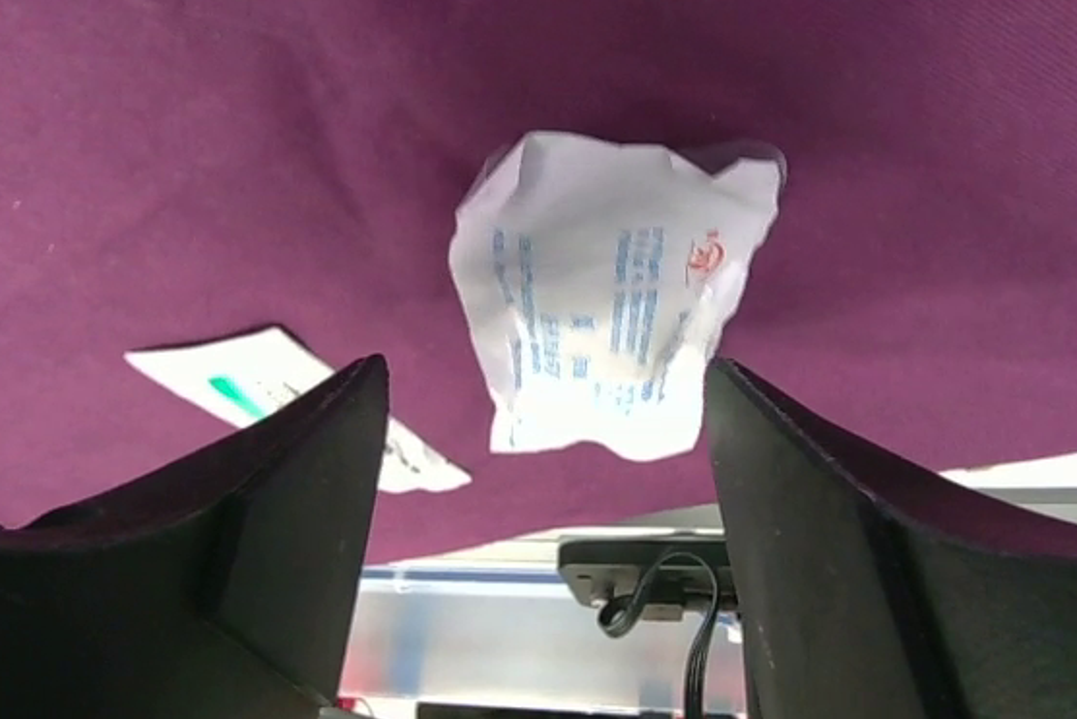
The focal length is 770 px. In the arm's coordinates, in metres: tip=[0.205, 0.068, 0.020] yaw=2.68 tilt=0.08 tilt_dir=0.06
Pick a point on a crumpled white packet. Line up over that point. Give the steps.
Crumpled white packet: pixel (613, 312)
Spot straight below the gripper: (545, 369)
Offset right in the picture ≈ 0.012 m
Offset up in the picture ≈ 0.017 m
Picture right, in the arm's axes = (cos(yaw), sin(yaw)) = (cos(2.68), sin(2.68)) = (-0.895, 0.445)
Picture up, in the arm's axes = (-sin(yaw), cos(yaw)) = (-0.445, -0.895)
Move = offset right * picture right + offset up * picture up = 0.012 * (-0.895, 0.445) + 0.017 * (-0.445, -0.895) = (-0.018, -0.010) m
New position = tip + move = (0.205, 0.068) + (-0.018, -0.010) = (0.187, 0.058) m
Length of the move = sqrt((-0.018)^2 + (-0.010)^2) = 0.021 m
Lined up before moving (within 0.02 m)? 0.021 >= 0.02, so no
